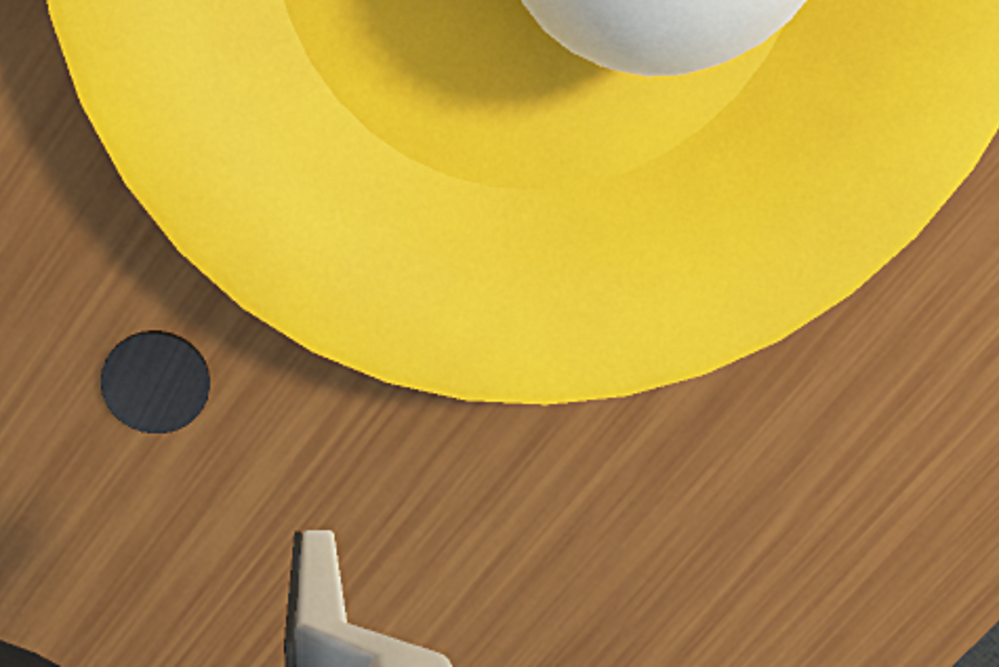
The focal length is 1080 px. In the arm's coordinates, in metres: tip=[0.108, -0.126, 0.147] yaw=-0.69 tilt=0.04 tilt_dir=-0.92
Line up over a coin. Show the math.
Coin: at (154, 381)
Where the gripper would land: (131, 385)
Gap right in the image ≈ 0.004 m
Gap up in the image ≈ 0.001 m
Image right, in the arm's axes = (cos(yaw), sin(yaw)) = (cos(-0.69), sin(-0.69)) = (0.771, -0.637)
Image up, in the arm's axes = (-sin(yaw), cos(yaw)) = (0.637, 0.771)
Move = gap right * image right + gap up * image up = 0.004 * (0.771, -0.637) + 0.001 * (0.637, 0.771) = (0.004, -0.002) m
Goal = tip + move = (0.108, -0.126) + (0.004, -0.002) = (0.112, -0.128) m
Length of the move = sqrt(0.004^2 + (-0.002)^2) = 0.004 m
Already lined up (within 0.02 m)? 0.004 < 0.02, so yes
